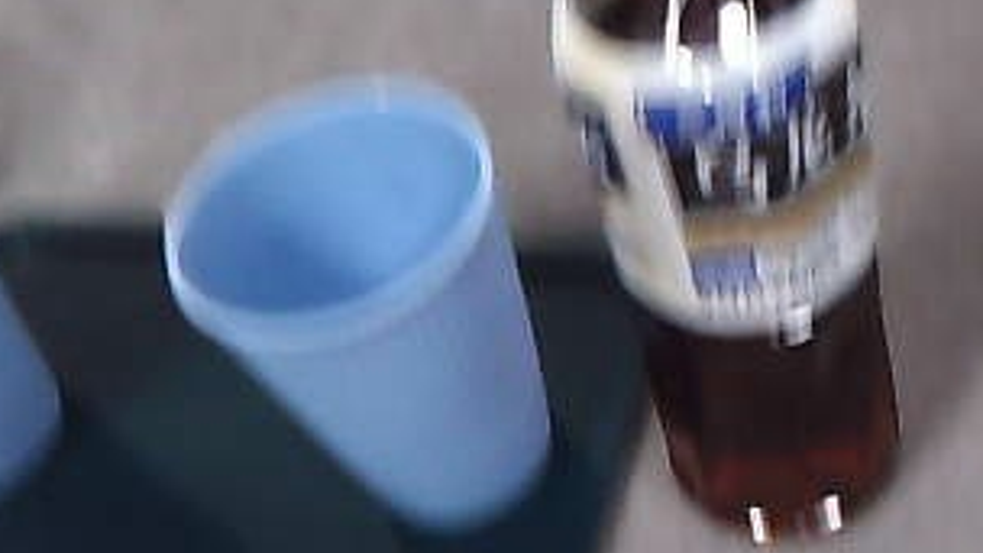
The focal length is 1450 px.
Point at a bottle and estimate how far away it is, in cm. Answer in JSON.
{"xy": [709, 66], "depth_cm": 27.1}
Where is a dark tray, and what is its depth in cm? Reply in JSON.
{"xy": [185, 528], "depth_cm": 43.6}
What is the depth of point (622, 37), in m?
0.276
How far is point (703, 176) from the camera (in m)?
0.290
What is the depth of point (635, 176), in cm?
29.8
